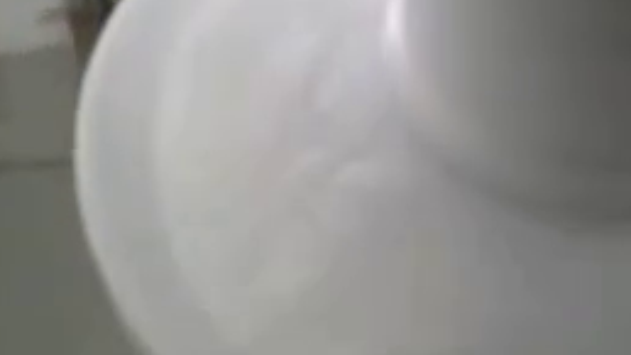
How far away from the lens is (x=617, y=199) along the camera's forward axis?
2.59 inches

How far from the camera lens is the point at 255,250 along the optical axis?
0.067m

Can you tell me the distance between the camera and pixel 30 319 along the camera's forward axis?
8.650 ft

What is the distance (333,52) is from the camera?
7.6 centimetres

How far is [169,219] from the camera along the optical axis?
0.225 ft

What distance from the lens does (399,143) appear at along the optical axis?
0.229 feet

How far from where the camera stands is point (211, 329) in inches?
2.48
